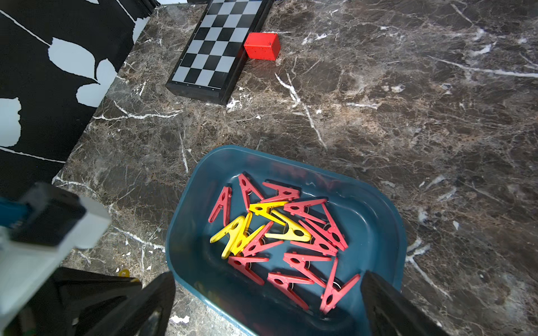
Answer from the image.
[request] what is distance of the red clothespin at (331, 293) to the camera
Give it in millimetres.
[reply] Roughly 211 mm
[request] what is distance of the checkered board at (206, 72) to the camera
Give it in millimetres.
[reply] Roughly 357 mm
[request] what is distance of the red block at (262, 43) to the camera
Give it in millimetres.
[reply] Roughly 334 mm
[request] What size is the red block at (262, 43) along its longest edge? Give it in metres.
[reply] Roughly 0.07 m
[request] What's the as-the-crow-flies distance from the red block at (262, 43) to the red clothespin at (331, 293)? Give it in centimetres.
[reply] Roughly 37 cm
